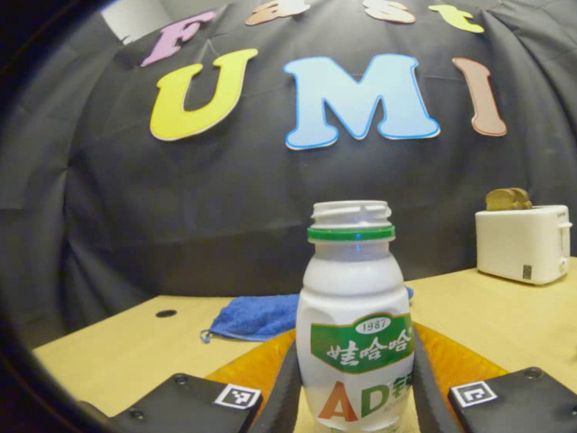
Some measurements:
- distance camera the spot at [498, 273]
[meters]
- 0.378 metres.
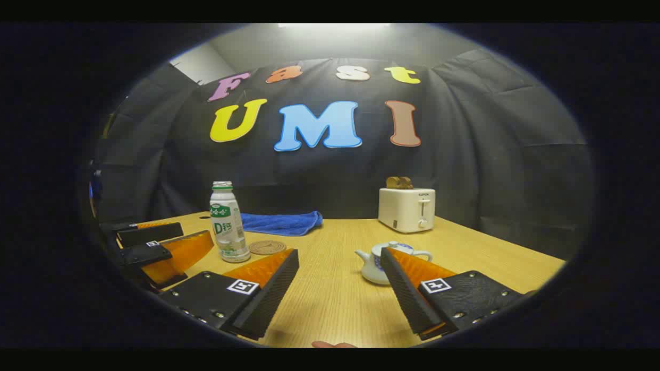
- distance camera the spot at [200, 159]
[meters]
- 0.655 metres.
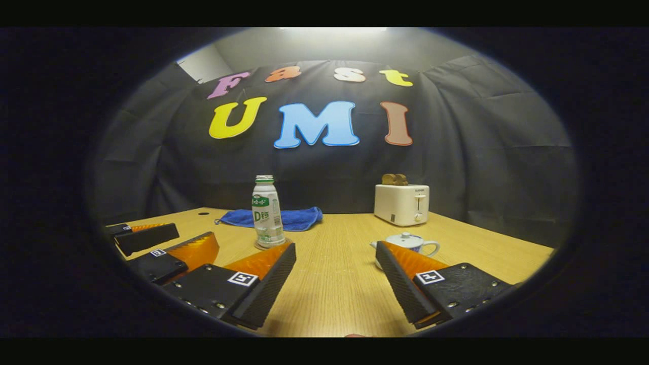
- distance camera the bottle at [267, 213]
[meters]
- 0.306 metres.
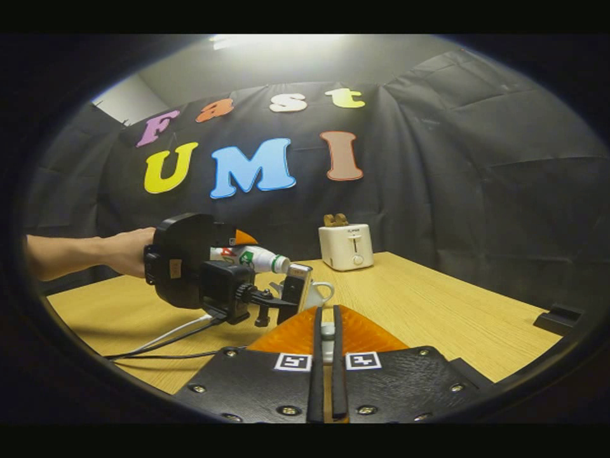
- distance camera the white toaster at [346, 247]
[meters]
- 0.574 metres.
